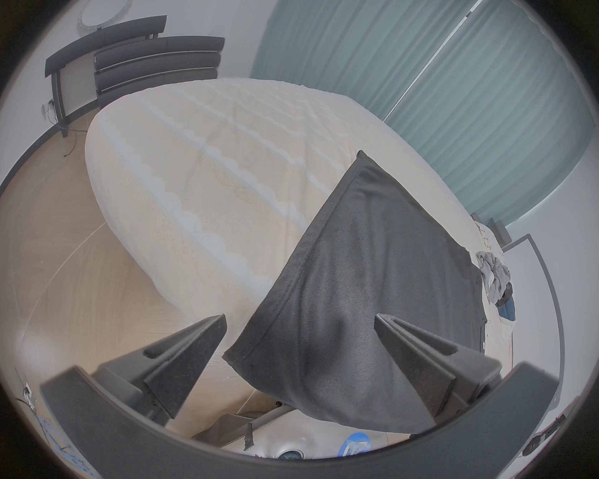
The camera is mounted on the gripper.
> From the camera, how far is point 191,179?
a. 13.6 cm
b. 19.4 cm
c. 9.6 cm
a
> From where the camera stands, is point 219,279 or point 306,287 closer?
a. point 219,279
b. point 306,287
a
> In this picture, how far from the camera is point 266,365?
a. 10.1 cm
b. 20.8 cm
a
> Estimate depth: point 204,228.
a. 6.9 cm
b. 12.3 cm
c. 38.7 cm
d. 21.8 cm
b
> Give me the range from the camera to point 343,333.
a. 2.7 cm
b. 12.8 cm
c. 5.9 cm
b
> Tell me the distance from the viewpoint to point 180,304.
a. 6.8 cm
b. 11.6 cm
b
